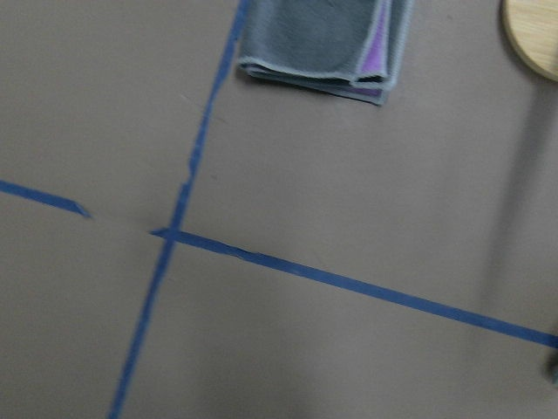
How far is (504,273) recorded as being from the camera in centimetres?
34.2

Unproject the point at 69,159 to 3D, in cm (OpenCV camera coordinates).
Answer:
(-18.4, -4.3, 35.2)

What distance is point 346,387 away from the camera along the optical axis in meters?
0.345

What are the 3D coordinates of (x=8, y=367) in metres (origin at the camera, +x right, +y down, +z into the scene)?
(-0.238, 0.140, 0.351)

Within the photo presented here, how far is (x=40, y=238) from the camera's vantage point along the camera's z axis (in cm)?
35.2

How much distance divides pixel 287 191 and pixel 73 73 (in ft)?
0.702

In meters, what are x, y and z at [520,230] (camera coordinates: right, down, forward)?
(0.205, 0.019, 0.342)

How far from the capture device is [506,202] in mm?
343

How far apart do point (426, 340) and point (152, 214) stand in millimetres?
260

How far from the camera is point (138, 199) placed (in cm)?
35.1

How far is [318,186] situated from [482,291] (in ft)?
0.542

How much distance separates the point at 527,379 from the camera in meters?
0.339

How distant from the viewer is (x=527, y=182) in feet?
1.125

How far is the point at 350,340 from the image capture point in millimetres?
346

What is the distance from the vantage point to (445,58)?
0.346m

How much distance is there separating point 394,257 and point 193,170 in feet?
0.617

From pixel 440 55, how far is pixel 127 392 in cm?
39.7

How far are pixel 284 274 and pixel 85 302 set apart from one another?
175mm
